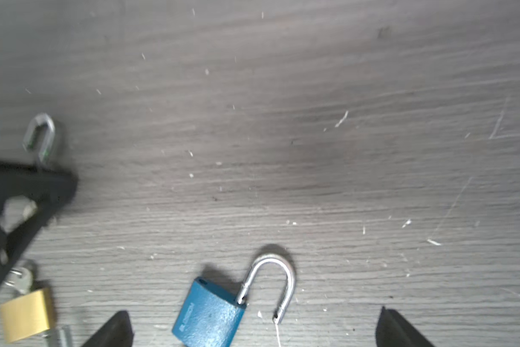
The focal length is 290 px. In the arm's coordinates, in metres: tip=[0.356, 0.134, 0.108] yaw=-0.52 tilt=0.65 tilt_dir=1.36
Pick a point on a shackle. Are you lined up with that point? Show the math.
Shackle: pixel (268, 258)
Where the gripper would land if lowered straight down: (286, 268)
Error right in the picture ≈ -0.012 m
Error up in the picture ≈ 0.006 m
Picture right, in the arm's axes = (cos(yaw), sin(yaw)) = (cos(-0.52), sin(-0.52)) = (0.868, -0.497)
Picture up, in the arm's axes = (-sin(yaw), cos(yaw)) = (0.497, 0.868)
Move = error right × picture right + error up × picture up = -0.012 × (0.868, -0.497) + 0.006 × (0.497, 0.868) = (-0.007, 0.011) m
Target = tip + move = (0.356, 0.134) + (-0.007, 0.011) = (0.349, 0.145) m
Length of the move = √((-0.007)² + 0.011²) = 0.013 m
Lined up (within 0.02 m)? 0.013 < 0.02, so yes
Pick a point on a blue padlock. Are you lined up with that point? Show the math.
Blue padlock: pixel (211, 313)
Where the gripper would land if lowered straight down: (286, 268)
Error right in the picture ≈ -0.046 m
Error up in the picture ≈ -0.025 m
Picture right, in the arm's axes = (cos(yaw), sin(yaw)) = (cos(-0.52), sin(-0.52)) = (0.868, -0.497)
Picture up, in the arm's axes = (-sin(yaw), cos(yaw)) = (0.497, 0.868)
Move = error right × picture right + error up × picture up = -0.046 × (0.868, -0.497) + (-0.025) × (0.497, 0.868) = (-0.052, 0.001) m
Target = tip + move = (0.356, 0.134) + (-0.052, 0.001) = (0.304, 0.135) m
Length of the move = √((-0.052)² + 0.001²) = 0.052 m
Lined up (within 0.02 m)? 0.052 ≥ 0.02, so no
